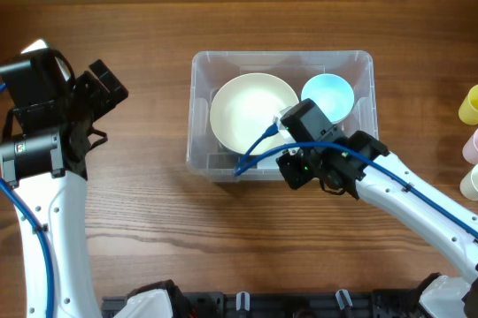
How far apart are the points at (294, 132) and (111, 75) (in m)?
0.29
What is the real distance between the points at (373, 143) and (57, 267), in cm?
39.3
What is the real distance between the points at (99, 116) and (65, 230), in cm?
24.7
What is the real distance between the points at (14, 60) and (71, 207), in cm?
18.9
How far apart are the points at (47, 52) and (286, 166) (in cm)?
38.4
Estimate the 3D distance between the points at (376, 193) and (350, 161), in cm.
5.6
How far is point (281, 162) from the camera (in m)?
0.69
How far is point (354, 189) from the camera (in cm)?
54.1
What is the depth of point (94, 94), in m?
0.60
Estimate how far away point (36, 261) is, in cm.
40.2
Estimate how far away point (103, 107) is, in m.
0.61
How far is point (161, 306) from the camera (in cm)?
65.1
